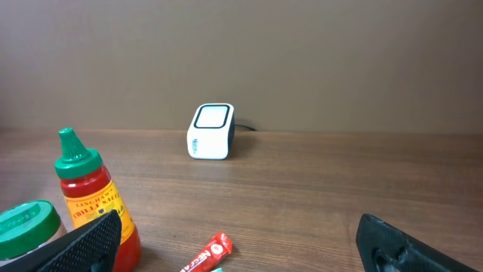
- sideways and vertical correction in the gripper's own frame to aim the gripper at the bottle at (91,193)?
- left: 5.8 in, down: 3.2 in
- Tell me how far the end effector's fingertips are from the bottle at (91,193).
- 8.1 in
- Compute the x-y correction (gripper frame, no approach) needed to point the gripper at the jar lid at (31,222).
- left: 8.9 in, down: 4.9 in
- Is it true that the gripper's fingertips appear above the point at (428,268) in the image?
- yes
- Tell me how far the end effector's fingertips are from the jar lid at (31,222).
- 11.3 in
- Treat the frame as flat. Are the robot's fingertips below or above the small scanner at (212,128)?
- below
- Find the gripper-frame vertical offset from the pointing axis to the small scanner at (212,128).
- down: 5.2 in
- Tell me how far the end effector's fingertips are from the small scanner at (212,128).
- 17.1 in
